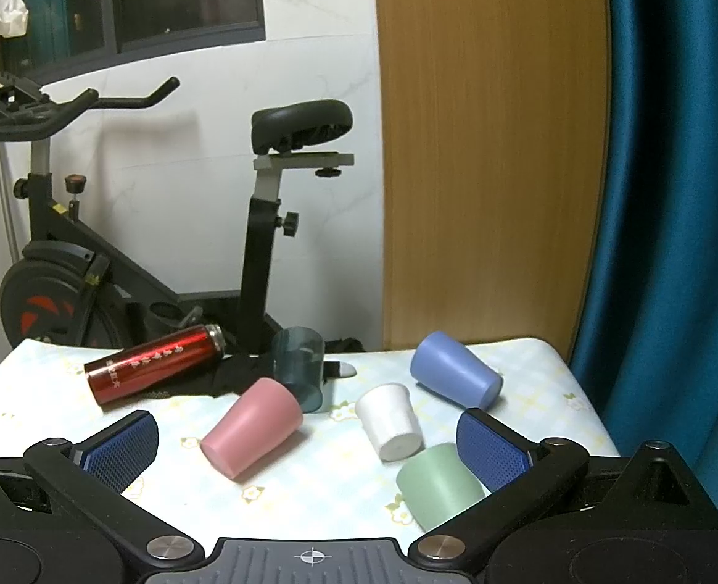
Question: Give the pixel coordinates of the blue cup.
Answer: 456,368

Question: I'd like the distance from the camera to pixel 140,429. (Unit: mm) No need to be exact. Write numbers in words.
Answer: One hundred four millimetres.

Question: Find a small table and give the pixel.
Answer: 39,398

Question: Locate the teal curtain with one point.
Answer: 711,182

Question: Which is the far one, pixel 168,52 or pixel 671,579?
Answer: Pixel 168,52.

